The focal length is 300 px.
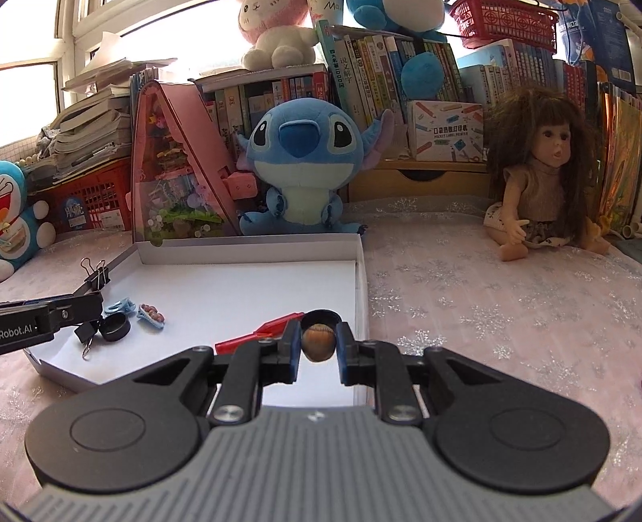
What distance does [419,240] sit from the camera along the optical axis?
1.217 ft

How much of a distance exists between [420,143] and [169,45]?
623 mm

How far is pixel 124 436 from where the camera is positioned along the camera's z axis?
4.2cm

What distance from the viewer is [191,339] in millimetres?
233

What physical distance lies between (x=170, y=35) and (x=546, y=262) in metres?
0.875

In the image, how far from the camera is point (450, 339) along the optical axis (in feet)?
0.706

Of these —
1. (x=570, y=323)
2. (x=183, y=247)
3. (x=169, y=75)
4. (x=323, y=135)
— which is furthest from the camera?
(x=169, y=75)

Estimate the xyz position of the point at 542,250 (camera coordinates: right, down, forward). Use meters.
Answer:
(0.304, -0.006, 0.319)

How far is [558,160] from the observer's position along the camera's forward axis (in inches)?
11.11

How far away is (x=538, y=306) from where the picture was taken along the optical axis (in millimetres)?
229

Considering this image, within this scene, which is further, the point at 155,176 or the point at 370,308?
the point at 155,176

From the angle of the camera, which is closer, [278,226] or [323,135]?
[323,135]

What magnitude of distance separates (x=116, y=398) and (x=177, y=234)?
379 mm

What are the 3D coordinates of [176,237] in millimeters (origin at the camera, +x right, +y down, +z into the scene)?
(-200, -25, 395)

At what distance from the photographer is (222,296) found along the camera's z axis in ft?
0.949

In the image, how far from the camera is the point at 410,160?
1.422 ft

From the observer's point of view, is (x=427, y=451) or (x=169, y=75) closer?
(x=427, y=451)

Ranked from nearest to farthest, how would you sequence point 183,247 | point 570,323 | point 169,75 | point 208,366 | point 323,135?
point 208,366
point 570,323
point 323,135
point 183,247
point 169,75

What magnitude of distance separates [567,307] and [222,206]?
422mm

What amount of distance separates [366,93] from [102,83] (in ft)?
1.749

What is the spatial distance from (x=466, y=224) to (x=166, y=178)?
43.9 centimetres

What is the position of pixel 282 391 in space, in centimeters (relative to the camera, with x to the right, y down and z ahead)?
(-2.3, 9.1, 18.6)

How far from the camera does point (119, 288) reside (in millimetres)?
309
